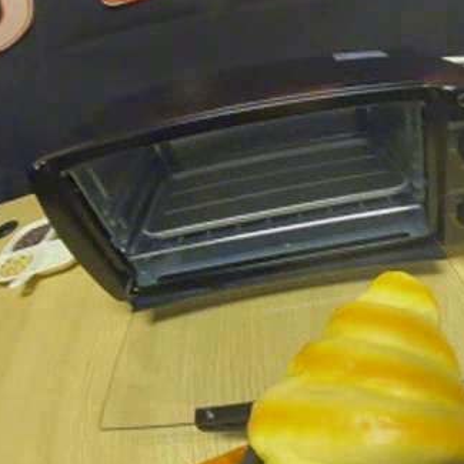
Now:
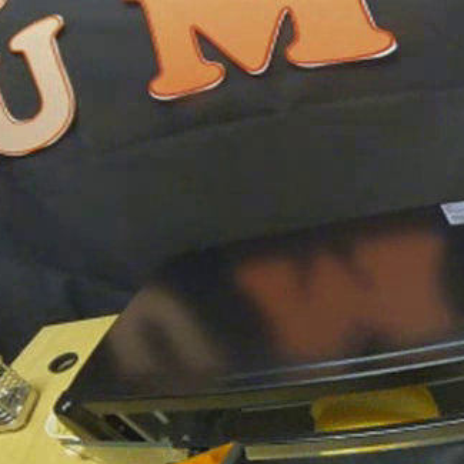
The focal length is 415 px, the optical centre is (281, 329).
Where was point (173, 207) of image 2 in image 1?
[113, 92]
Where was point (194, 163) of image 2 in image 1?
[134, 55]
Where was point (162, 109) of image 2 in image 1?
[109, 13]
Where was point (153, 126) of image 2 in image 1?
[100, 27]
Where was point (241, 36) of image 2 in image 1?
out of view
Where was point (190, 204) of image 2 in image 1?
[128, 89]
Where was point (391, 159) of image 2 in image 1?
[301, 48]
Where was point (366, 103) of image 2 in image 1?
[284, 6]
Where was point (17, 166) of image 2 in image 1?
out of view
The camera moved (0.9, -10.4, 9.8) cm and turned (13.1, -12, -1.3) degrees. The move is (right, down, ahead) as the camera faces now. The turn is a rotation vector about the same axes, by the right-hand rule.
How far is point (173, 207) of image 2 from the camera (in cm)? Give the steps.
Match in image 1: (113, 92)
Lens distortion: too large to triangulate
Depth by eye ≈ 64.9 cm
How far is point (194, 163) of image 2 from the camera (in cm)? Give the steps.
Match in image 1: (134, 55)
Lens distortion: too large to triangulate
Depth by eye ≈ 59.8 cm
